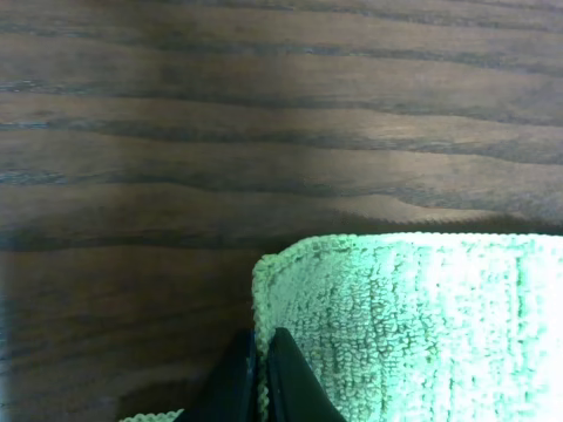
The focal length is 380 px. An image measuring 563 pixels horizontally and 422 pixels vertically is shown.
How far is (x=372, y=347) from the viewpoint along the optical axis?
0.10 meters

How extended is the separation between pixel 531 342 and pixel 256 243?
92 mm

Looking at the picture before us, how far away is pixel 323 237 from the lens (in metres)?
0.10

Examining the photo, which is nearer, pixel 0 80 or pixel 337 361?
pixel 0 80

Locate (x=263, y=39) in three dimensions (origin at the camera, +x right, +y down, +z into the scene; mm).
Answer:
(-5, -46, 102)

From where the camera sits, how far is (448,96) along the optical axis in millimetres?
124

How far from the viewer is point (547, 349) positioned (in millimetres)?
122

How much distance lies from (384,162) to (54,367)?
0.329 feet

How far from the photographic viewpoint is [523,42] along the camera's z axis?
0.14 m

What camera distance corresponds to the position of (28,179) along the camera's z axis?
0.08 m

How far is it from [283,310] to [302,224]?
0.02m

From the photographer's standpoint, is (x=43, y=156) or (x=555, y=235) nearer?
(x=43, y=156)

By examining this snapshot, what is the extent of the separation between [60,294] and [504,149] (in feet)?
0.46

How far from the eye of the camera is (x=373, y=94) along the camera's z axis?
0.11 meters

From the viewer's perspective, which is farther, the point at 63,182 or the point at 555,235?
the point at 555,235

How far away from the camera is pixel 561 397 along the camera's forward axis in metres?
0.12

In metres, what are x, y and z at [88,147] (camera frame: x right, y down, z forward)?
(-0.045, -0.015, 0.086)

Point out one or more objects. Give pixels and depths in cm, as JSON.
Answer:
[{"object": "cloth", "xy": [443, 328], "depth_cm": 11.1}]
